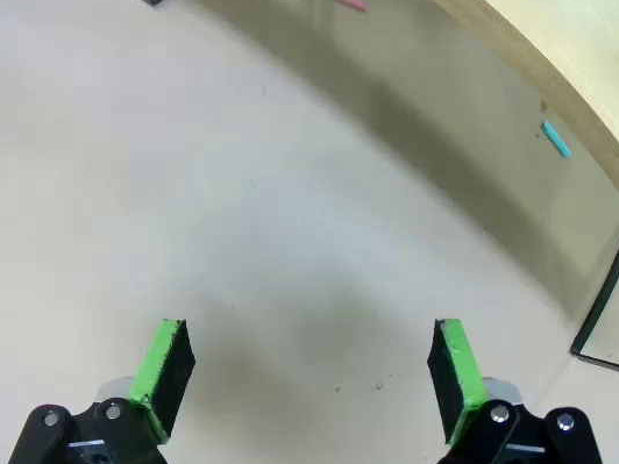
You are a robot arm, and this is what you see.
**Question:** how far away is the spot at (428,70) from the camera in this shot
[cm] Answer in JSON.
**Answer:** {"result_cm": 26.1}

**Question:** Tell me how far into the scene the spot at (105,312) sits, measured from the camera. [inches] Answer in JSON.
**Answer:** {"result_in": 9.0}

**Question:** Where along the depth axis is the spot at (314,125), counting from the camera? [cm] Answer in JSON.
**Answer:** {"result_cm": 24.9}

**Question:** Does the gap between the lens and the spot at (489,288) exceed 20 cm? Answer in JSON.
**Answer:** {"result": true}

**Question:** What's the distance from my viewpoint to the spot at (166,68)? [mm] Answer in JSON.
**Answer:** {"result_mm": 237}

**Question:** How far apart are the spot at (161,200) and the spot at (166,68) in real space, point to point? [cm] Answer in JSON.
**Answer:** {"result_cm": 8.4}

